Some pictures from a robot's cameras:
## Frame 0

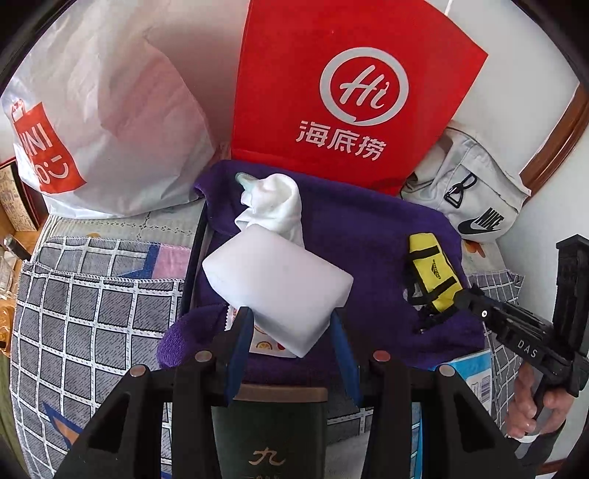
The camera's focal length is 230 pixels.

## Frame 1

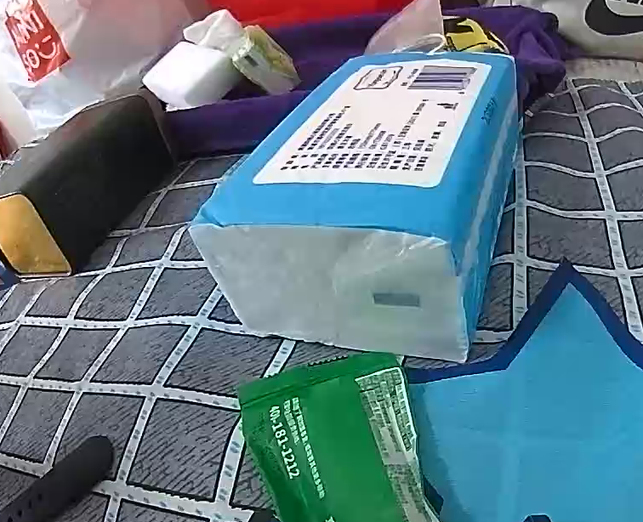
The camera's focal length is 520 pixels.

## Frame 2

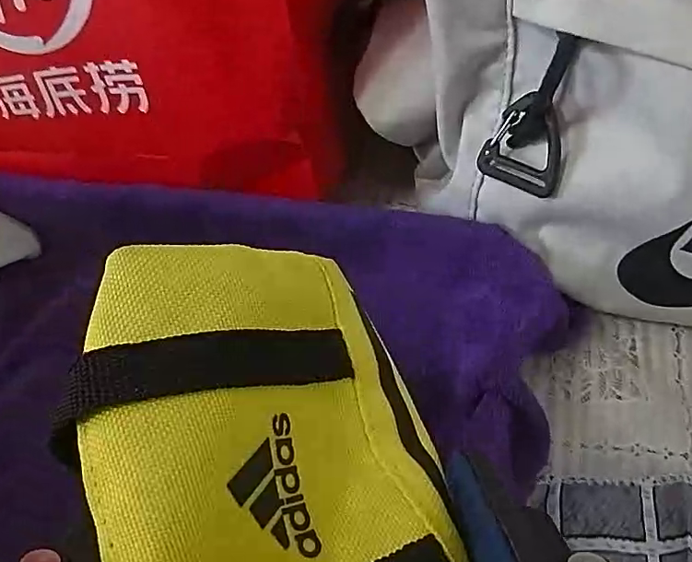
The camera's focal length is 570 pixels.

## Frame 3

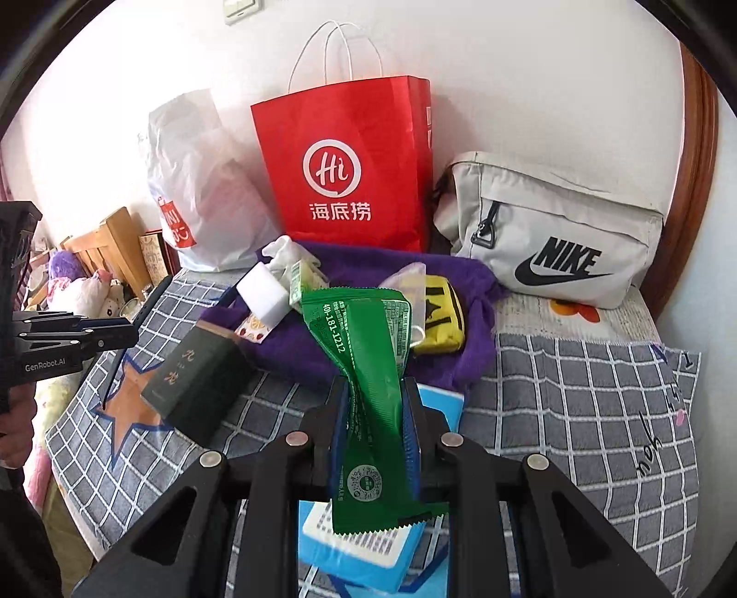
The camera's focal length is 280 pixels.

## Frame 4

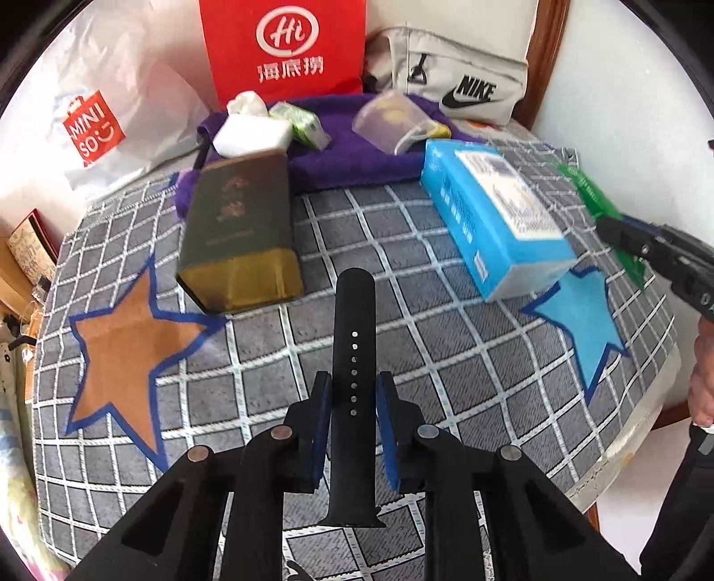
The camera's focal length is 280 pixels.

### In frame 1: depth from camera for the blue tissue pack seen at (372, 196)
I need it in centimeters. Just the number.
15.4

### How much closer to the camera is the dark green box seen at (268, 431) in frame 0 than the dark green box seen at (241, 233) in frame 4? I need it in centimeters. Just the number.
4.7

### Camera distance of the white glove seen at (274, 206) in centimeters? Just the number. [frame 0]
17.3

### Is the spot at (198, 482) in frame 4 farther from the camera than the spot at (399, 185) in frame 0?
no

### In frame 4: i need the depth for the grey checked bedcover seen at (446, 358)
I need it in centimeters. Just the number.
18.2

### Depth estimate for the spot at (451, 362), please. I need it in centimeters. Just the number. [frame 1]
16.8

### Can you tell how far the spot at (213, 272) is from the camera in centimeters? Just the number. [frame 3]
46.6

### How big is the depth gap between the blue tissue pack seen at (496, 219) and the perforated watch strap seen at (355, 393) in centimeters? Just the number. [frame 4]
5.6

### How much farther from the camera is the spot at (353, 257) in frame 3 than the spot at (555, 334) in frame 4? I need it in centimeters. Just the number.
22.2

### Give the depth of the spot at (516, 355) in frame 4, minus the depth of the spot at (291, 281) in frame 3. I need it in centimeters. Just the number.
-15.6

